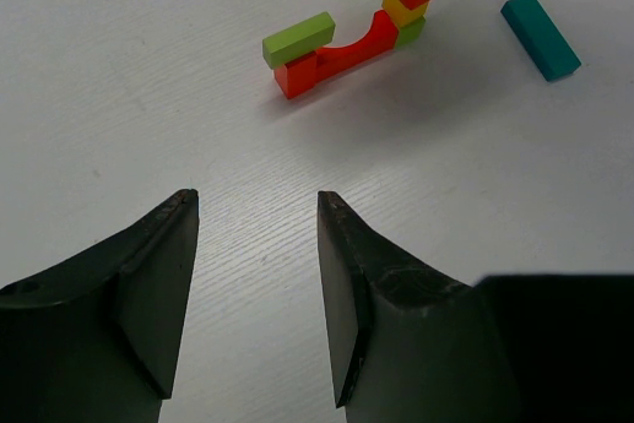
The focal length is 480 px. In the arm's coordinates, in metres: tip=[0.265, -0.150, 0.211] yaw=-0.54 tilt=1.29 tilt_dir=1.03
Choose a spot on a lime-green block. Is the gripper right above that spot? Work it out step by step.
Lime-green block: at (310, 34)
Going straight down, the gripper lands at: (267, 284)
Gap right in the picture ≈ 0.029 m
Gap up in the picture ≈ 0.154 m
Picture right, in the arm's axes = (cos(yaw), sin(yaw)) = (cos(-0.54), sin(-0.54)) = (0.858, -0.514)
Picture up, in the arm's axes = (-sin(yaw), cos(yaw)) = (0.514, 0.858)
Move = gap right × picture right + gap up × picture up = 0.029 × (0.858, -0.514) + 0.154 × (0.514, 0.858) = (0.104, 0.117) m
Goal = tip + move = (0.265, -0.150) + (0.104, 0.117) = (0.369, -0.033) m
Length of the move = √(0.104² + 0.117²) = 0.157 m
Lined up (within 0.02 m)? 0.157 ≥ 0.02, so no
